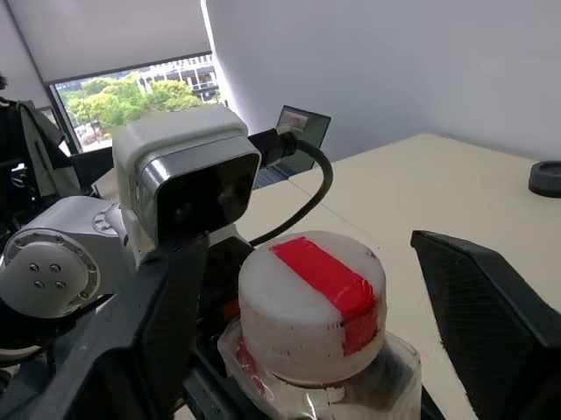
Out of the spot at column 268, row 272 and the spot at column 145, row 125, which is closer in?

The spot at column 268, row 272.

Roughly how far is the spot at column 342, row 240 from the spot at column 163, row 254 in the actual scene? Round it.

0.04 meters.

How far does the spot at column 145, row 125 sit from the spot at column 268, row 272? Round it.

0.07 meters.

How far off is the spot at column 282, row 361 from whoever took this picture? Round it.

0.08 meters.

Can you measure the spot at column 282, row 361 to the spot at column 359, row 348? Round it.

0.02 meters.

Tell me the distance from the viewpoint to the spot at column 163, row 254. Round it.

0.08 meters.

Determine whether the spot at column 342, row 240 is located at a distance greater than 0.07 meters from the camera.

Yes.

